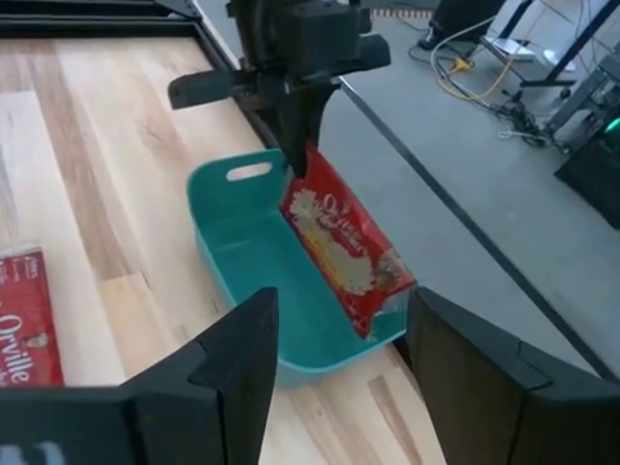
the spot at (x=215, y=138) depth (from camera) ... 0.50 meters
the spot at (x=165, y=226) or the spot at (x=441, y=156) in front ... the spot at (x=165, y=226)
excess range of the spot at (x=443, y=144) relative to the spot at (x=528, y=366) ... 2.25 meters
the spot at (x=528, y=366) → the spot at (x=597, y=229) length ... 2.60 meters
